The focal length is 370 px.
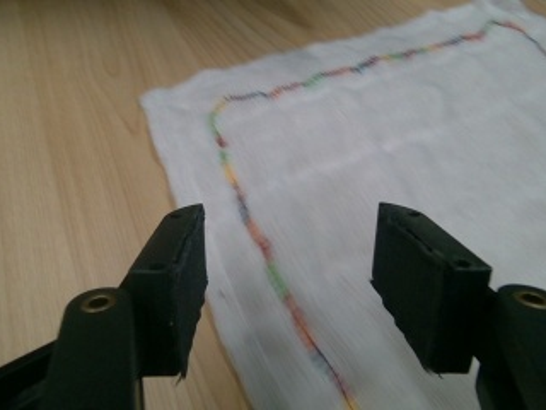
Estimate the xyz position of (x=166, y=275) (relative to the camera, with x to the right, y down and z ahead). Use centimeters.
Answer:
(-2.0, 1.3, 6.8)

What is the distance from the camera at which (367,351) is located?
0.452 ft

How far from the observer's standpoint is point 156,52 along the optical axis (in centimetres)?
22.4

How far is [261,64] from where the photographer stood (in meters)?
0.223

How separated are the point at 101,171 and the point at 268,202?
0.081m

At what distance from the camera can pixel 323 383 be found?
13.1 cm

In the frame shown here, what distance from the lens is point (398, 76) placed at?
22.4 cm

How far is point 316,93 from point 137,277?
6.69 inches

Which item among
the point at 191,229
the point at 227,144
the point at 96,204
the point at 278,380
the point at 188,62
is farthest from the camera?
the point at 188,62

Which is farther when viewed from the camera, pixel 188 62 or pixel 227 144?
pixel 188 62

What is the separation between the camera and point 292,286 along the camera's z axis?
0.150 metres

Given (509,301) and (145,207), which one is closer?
(509,301)

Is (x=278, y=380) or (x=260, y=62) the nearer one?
(x=278, y=380)

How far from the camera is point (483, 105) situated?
0.214 metres

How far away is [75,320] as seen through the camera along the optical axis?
0.197 ft

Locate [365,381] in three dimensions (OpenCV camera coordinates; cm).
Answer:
(3.3, 6.2, 13.2)

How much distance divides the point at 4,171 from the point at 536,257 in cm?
24.4

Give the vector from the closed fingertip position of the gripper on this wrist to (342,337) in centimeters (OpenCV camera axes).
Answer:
(2.1, 4.3, 2.7)

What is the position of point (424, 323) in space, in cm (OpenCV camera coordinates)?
(3.1, 2.4, 7.7)

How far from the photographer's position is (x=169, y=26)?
0.784 feet

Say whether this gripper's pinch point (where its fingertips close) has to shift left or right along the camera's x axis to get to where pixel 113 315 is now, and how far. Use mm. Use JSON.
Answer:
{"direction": "left", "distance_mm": 31}

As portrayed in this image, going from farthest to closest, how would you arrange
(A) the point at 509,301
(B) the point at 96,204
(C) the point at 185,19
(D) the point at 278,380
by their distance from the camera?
(C) the point at 185,19
(B) the point at 96,204
(D) the point at 278,380
(A) the point at 509,301

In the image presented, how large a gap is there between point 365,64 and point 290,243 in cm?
13.2

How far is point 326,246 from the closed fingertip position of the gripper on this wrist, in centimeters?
5.2

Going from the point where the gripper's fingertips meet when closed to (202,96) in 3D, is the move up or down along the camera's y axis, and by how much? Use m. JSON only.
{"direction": "up", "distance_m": 0.067}

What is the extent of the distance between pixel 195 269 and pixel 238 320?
0.202 ft

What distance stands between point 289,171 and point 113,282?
92 millimetres
